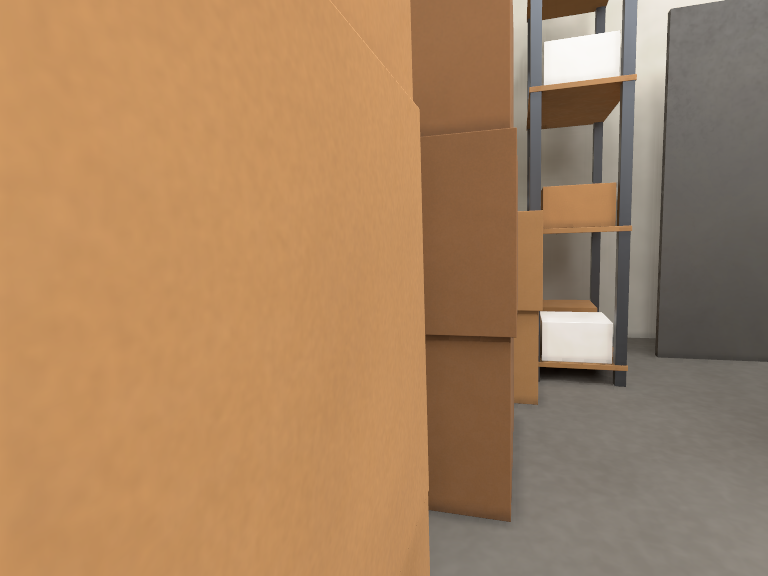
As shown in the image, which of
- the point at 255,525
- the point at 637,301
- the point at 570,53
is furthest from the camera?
the point at 637,301

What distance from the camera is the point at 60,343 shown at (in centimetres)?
10.7

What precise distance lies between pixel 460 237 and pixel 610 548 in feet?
2.71

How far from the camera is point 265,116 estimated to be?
193 mm

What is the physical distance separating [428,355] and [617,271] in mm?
1351

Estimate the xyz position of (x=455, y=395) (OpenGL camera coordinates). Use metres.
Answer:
(0.188, -0.283, -1.175)

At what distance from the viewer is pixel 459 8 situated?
3.553 ft

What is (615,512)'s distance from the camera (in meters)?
1.20

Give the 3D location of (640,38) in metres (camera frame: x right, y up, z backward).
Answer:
(1.636, 1.591, -2.846)

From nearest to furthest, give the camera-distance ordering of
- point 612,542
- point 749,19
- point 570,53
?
point 612,542
point 570,53
point 749,19

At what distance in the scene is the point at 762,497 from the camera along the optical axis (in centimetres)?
124.2

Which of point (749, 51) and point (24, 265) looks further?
point (749, 51)

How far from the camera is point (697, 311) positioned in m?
2.51

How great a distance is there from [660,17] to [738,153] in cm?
109.0

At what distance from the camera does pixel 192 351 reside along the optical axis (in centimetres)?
15.0

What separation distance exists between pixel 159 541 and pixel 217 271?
8.8 cm

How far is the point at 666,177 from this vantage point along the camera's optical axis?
2.47 m

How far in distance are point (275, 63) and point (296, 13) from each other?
0.04 metres

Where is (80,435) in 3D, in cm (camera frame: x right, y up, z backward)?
(-7.6, -3.7, -11.2)

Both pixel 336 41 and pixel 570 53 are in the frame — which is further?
pixel 570 53

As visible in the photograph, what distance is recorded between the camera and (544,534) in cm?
112.3

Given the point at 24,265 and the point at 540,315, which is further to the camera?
the point at 540,315

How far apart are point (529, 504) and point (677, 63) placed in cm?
243.5
